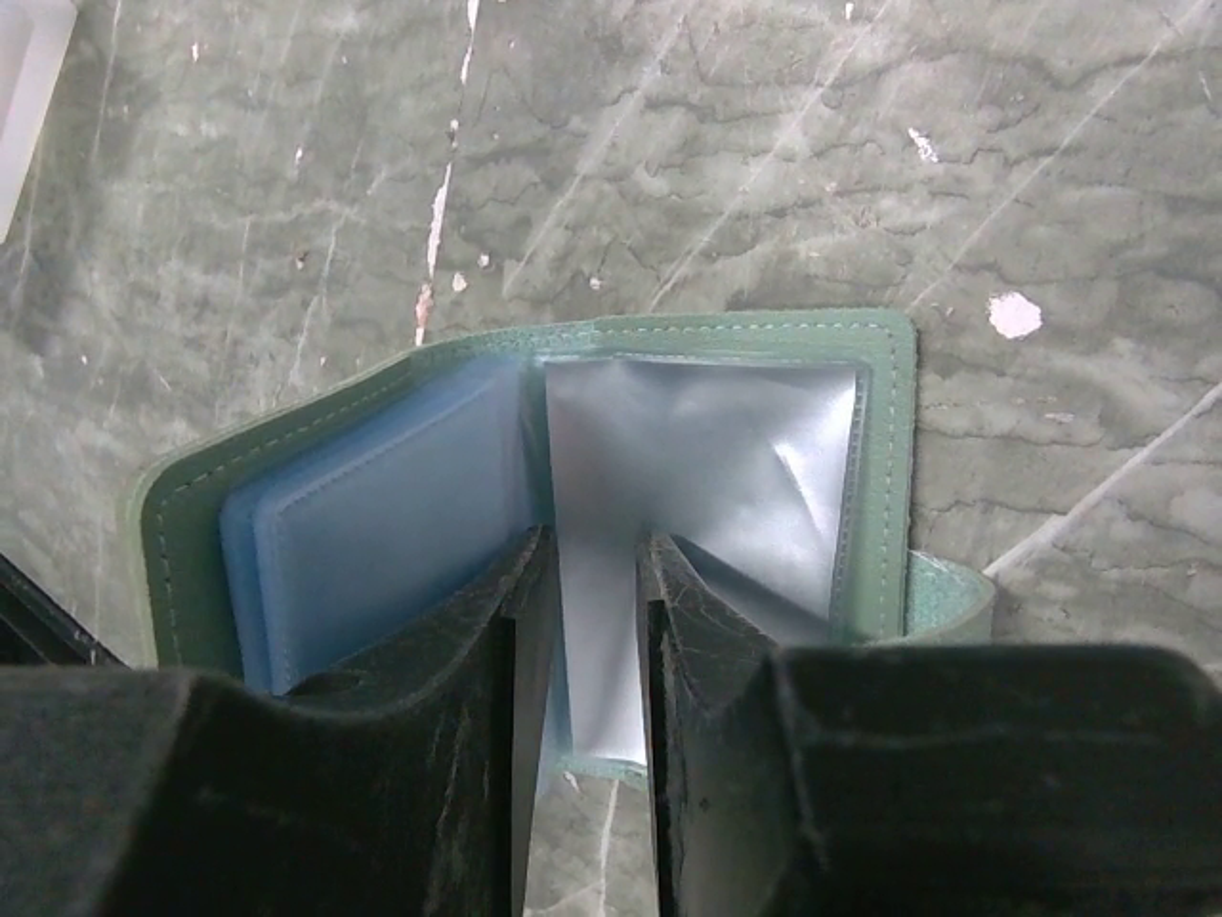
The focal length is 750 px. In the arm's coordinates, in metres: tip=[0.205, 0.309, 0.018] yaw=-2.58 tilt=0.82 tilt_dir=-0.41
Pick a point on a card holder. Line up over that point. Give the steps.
Card holder: at (726, 480)
Where the gripper would land: (627, 528)
Gap right in the picture ≈ 0.020 m
Gap up in the picture ≈ 0.013 m
Picture right, in the arm's axes = (cos(yaw), sin(yaw)) = (cos(-2.58), sin(-2.58)) = (-0.846, -0.533)
Picture up, in the arm's axes = (-sin(yaw), cos(yaw)) = (0.533, -0.846)
Move = gap right · picture right + gap up · picture up = 0.020 · (-0.846, -0.533) + 0.013 · (0.533, -0.846) = (-0.010, -0.022) m
Target = tip + move = (0.205, 0.309) + (-0.010, -0.022) = (0.195, 0.287) m
Distance to move = √((-0.010)² + (-0.022)²) = 0.024 m
Lined up before the move (within 0.02 m)? 0.024 ≥ 0.02, so no
